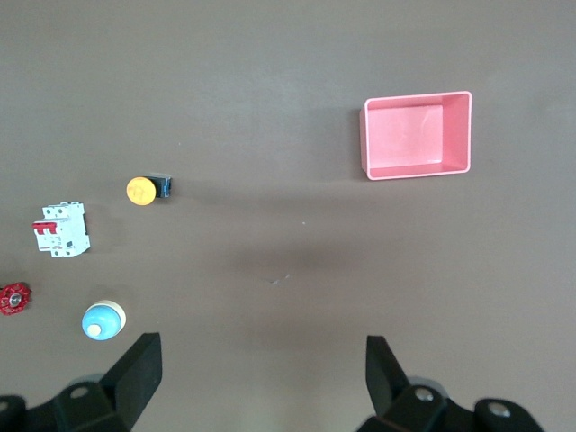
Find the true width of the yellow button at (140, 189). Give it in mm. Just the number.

40

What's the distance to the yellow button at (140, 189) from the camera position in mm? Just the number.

470

